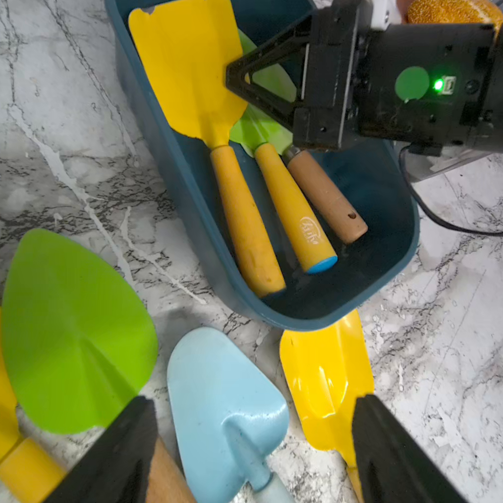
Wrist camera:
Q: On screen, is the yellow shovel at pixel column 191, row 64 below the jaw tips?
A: No
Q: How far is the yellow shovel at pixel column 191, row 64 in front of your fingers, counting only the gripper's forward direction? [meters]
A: About 0.187 m
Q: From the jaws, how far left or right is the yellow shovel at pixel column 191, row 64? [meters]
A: Left 0.040 m
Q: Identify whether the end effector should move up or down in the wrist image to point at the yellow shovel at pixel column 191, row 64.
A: Up
